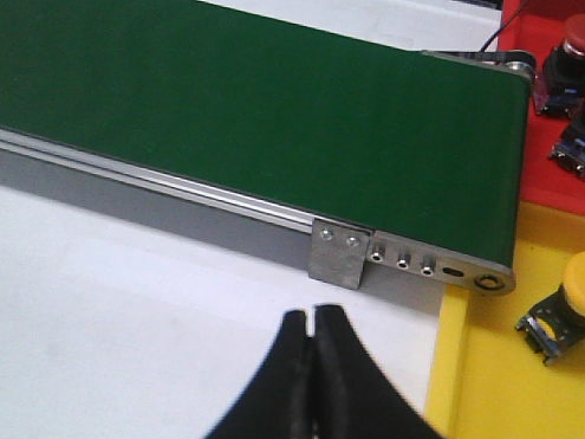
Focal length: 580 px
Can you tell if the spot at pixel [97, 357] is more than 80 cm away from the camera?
No

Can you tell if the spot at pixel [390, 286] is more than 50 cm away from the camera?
No

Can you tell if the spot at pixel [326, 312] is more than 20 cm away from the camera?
No

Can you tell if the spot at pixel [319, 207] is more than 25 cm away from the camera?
Yes

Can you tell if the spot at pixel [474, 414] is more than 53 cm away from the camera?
No

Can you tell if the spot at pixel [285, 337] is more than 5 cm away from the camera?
Yes

